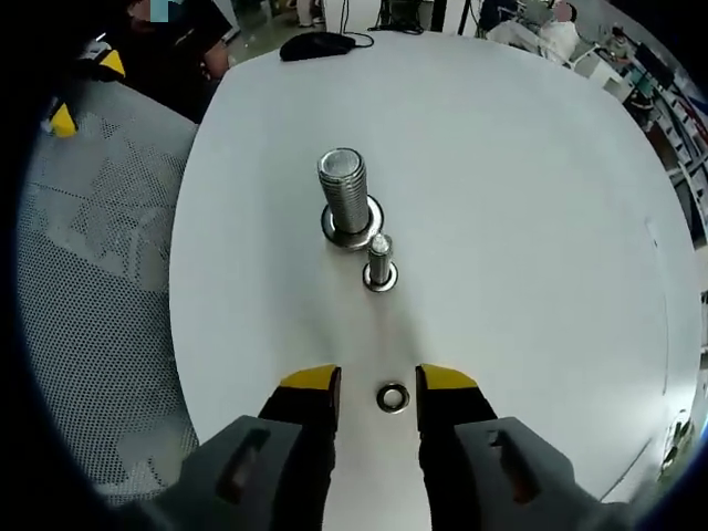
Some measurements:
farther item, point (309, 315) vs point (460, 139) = Point (460, 139)
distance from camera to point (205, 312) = 141 millimetres
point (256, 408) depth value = 122 millimetres
